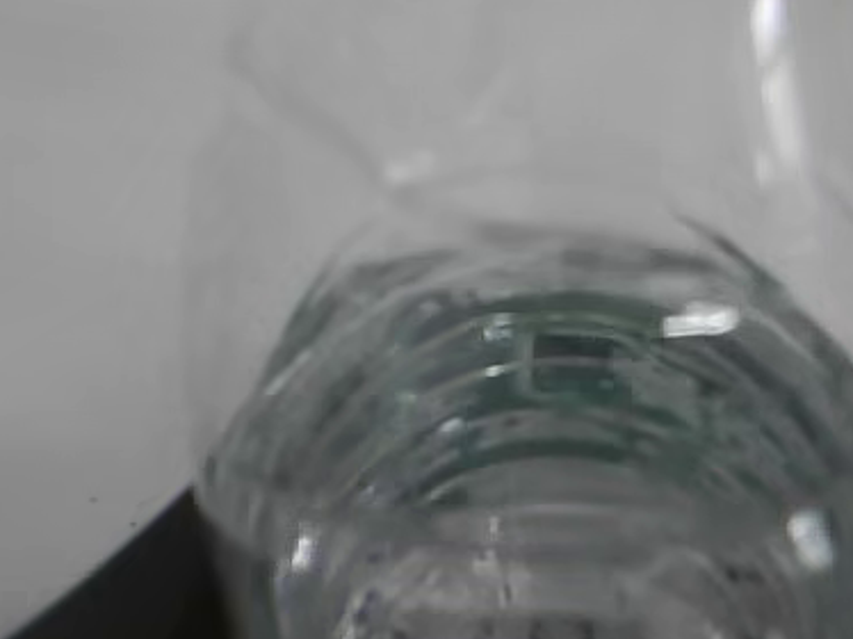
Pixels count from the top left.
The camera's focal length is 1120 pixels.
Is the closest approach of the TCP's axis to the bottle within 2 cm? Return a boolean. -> False
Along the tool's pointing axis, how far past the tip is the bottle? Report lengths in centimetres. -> 15.6
